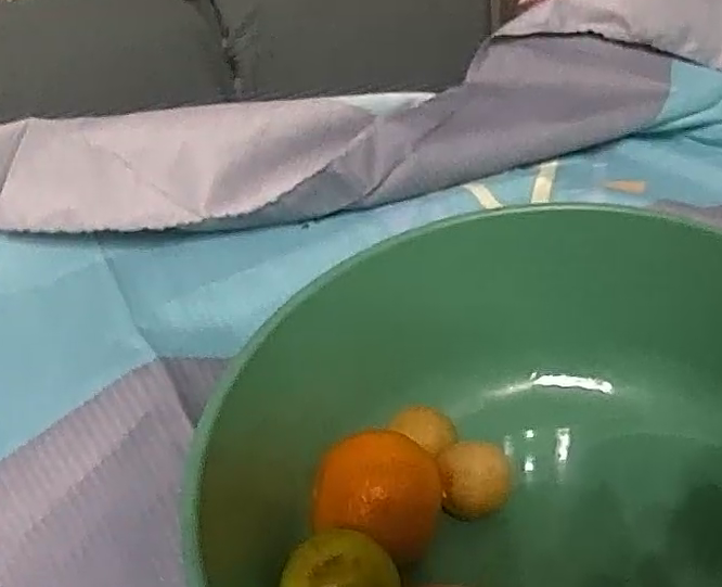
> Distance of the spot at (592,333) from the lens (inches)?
9.4 in
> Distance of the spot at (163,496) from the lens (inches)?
8.4 in
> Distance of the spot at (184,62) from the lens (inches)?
18.6 in
